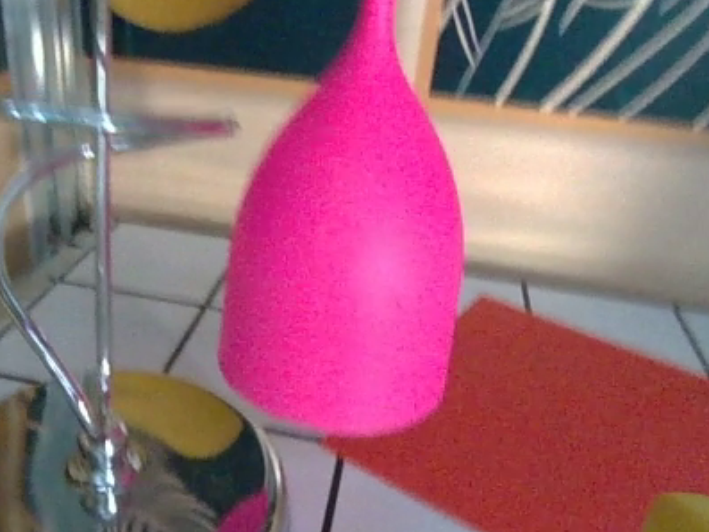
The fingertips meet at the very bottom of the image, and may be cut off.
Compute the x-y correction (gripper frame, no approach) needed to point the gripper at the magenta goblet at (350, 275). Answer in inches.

It's 0.7 in right and 0.8 in down in the gripper's frame.

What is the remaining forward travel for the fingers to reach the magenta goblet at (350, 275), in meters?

Roughly 0.115 m.

